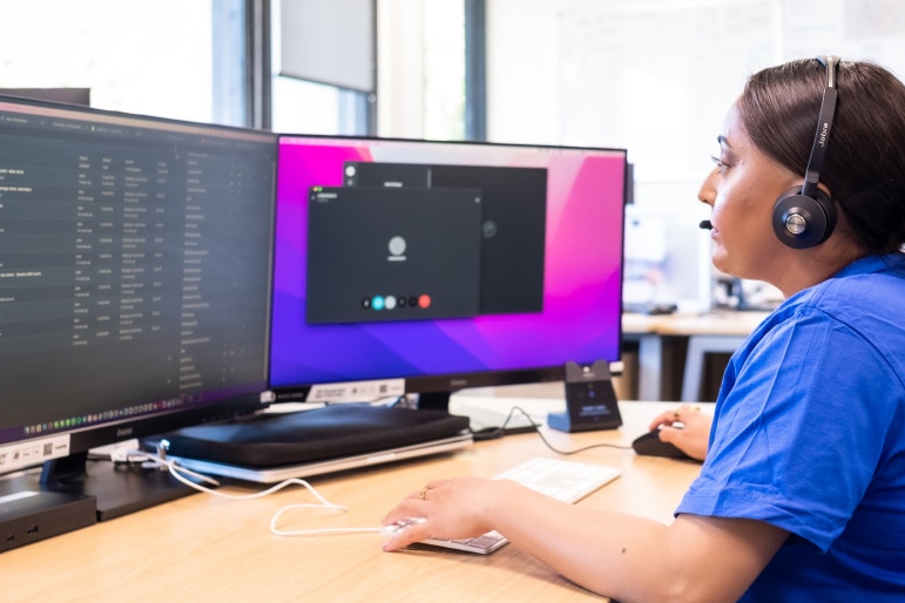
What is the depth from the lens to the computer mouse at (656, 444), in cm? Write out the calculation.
Opposite edges: (632, 448), (686, 454)
True span across the view ≈ 8.1 cm
Apparent span = √((686 - 632)² + (454 - 448)²) = 54 px
Focal length ≈ 1080 px
Distance = focal length · true span / apparent span = 1080 · 8.1 / 54 = 162.0 cm
